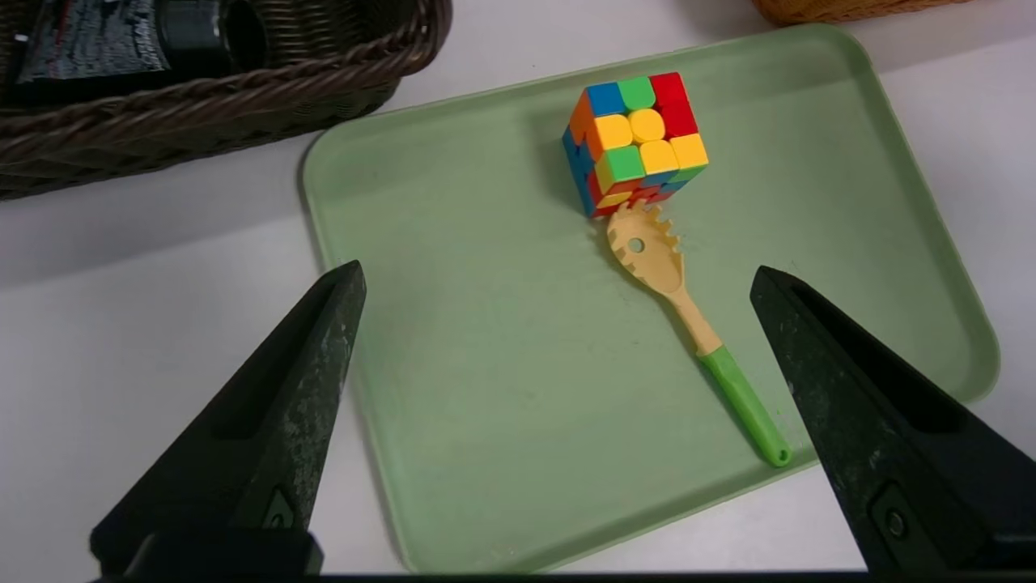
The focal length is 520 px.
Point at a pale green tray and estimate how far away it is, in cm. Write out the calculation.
Location: (555, 436)
Edges: (591, 70), (713, 504)
Size in pixels = √((713 − 591)² + (504 − 70)²) = 451 px
Actual size ≈ 27.4 cm
Depth = focal length × actual size ÷ size in pixels = 520 × 27.4 ÷ 451 = 31.6 cm
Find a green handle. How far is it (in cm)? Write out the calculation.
Location: (717, 361)
Edges: (713, 352), (786, 464)
Size in pixels = √((786 − 713)² + (464 − 352)²) = 134 px
Actual size ≈ 7.7 cm
Depth = focal length × actual size ÷ size in pixels = 520 × 7.7 ÷ 134 = 29.9 cm
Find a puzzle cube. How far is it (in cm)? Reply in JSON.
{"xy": [631, 140], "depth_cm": 27.1}
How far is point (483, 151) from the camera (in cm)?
31.9
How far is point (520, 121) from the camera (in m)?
0.326
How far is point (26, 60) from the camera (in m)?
0.271
